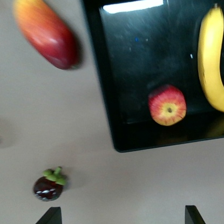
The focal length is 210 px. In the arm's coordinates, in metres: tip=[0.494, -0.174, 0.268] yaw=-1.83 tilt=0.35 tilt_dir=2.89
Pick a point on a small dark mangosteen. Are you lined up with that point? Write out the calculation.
Small dark mangosteen: at (47, 185)
Going straight down, the gripper lands at: (131, 104)
Gap right in the image ≈ -0.179 m
Gap up in the image ≈ -0.158 m
Image right, in the arm's axes = (cos(yaw), sin(yaw)) = (cos(-1.83), sin(-1.83)) = (-0.256, -0.967)
Image up, in the arm's axes = (-sin(yaw), cos(yaw)) = (0.967, -0.256)
Move = gap right × image right + gap up × image up = -0.179 × (-0.256, -0.967) + (-0.158) × (0.967, -0.256) = (-0.107, 0.214) m
Goal = tip + move = (0.494, -0.174) + (-0.107, 0.214) = (0.387, 0.040) m
Length of the move = √((-0.107)² + 0.214²) = 0.239 m
Lined up (within 0.02 m)? 0.239 ≥ 0.02, so no
